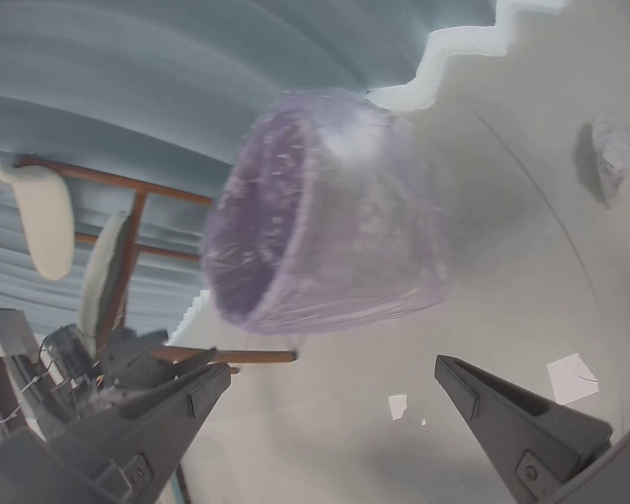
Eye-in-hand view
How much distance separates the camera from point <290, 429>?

46.1 cm.

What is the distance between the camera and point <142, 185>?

46.2 cm.

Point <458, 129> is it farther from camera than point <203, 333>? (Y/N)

N.

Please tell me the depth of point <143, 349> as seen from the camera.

17.2 cm.

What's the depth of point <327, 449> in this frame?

36.6 cm.

